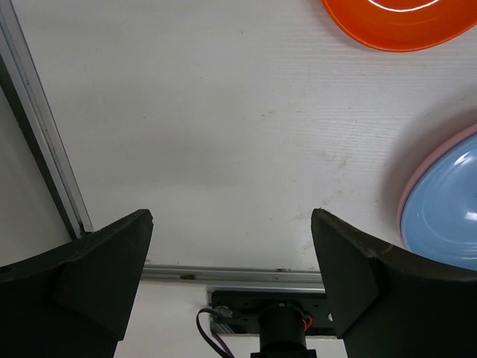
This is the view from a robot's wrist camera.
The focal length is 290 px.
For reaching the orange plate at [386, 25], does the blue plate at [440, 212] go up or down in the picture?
Up.

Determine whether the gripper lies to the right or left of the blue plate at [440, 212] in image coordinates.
Left.

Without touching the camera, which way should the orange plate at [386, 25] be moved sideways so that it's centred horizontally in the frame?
Left.

